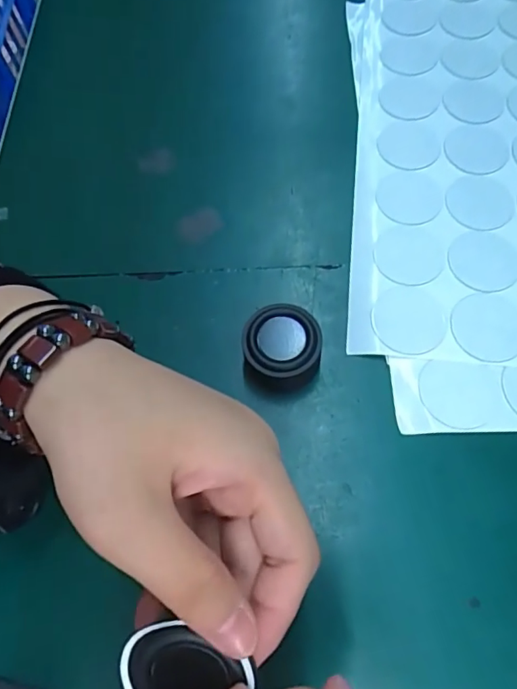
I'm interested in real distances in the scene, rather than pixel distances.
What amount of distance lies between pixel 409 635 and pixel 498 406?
0.366 feet

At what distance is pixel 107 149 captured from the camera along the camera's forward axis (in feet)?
1.370

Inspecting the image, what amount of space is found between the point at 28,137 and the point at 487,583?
1.446 feet

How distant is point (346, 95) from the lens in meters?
0.340

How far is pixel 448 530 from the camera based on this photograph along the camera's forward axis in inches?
9.40

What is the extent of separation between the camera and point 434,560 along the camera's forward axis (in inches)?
9.26

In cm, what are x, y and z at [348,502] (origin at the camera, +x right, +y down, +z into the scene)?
(4.2, 7.4, 24.7)

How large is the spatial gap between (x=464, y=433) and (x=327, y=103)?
0.231 metres

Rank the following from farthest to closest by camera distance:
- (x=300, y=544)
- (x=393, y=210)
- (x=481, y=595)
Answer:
(x=393, y=210) > (x=481, y=595) > (x=300, y=544)

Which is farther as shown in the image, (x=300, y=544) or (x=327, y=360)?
(x=327, y=360)

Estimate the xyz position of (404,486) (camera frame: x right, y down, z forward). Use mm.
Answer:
(69, 66, 246)

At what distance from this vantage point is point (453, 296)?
278 millimetres

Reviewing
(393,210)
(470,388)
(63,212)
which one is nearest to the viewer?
(470,388)

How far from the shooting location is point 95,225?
50.3cm

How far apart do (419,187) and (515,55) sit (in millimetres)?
129

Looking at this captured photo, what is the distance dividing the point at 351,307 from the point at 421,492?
0.101 meters

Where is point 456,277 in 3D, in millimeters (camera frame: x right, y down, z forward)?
(109, -38, 282)

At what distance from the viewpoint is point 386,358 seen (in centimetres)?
26.9

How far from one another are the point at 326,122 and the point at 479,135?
0.096 meters

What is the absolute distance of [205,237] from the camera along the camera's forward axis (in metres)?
0.308

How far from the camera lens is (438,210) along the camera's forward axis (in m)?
0.298

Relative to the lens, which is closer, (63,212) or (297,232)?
(297,232)

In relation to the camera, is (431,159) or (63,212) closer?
(431,159)
